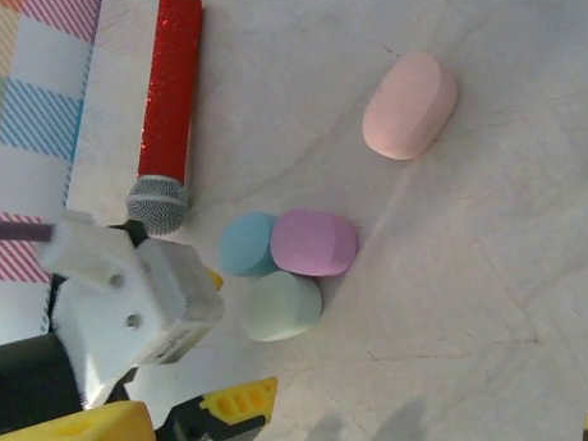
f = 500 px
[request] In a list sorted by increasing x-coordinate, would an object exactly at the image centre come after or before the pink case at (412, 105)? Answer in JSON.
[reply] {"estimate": "before"}
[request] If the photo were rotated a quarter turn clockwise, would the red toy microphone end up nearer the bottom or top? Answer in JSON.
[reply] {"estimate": "top"}
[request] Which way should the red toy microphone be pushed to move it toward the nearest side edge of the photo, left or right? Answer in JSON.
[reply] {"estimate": "left"}
